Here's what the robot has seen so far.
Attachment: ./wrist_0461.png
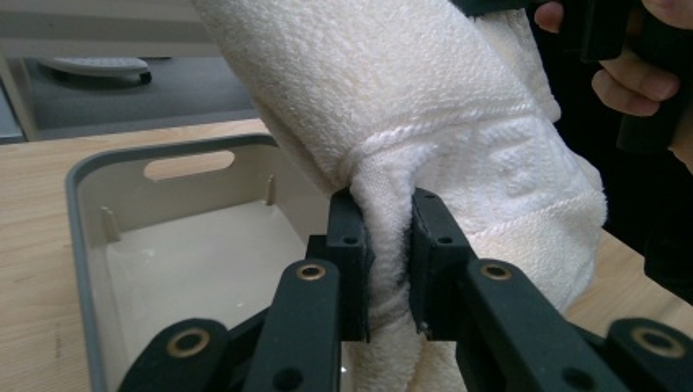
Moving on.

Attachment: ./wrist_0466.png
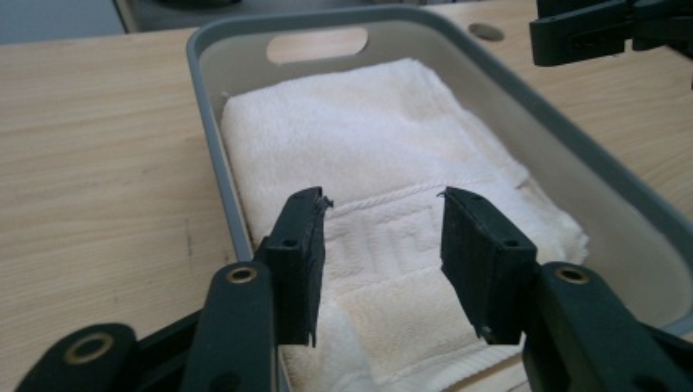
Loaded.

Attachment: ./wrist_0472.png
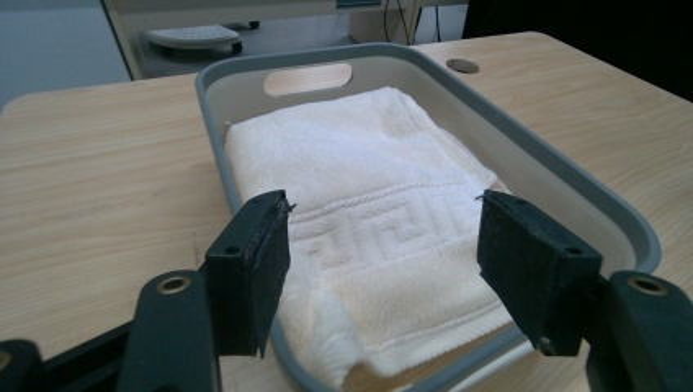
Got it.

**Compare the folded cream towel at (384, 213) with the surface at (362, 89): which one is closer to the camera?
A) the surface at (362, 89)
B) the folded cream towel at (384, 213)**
B)

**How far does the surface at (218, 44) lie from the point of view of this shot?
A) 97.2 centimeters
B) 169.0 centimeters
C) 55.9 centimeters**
B)

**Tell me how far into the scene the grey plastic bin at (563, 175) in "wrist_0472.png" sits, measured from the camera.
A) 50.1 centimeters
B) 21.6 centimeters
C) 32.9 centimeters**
B)

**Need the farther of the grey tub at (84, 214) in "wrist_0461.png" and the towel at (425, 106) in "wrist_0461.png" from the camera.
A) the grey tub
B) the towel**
A)

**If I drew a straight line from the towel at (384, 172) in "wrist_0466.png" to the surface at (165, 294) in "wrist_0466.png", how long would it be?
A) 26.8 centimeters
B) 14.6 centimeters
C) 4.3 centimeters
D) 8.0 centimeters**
B)

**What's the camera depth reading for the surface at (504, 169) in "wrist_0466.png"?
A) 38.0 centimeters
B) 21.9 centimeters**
B)

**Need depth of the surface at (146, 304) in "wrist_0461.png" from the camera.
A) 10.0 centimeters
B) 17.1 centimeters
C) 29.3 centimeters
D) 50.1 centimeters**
C)

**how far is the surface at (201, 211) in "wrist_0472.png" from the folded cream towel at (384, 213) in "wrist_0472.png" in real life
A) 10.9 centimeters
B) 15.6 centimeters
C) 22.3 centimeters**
B)

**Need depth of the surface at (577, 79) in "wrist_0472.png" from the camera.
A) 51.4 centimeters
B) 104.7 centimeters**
A)

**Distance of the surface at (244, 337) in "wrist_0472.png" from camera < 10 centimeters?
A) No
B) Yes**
B)

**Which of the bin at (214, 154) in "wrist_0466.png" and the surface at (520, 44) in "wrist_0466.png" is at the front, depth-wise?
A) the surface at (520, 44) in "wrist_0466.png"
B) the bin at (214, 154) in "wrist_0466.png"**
B)

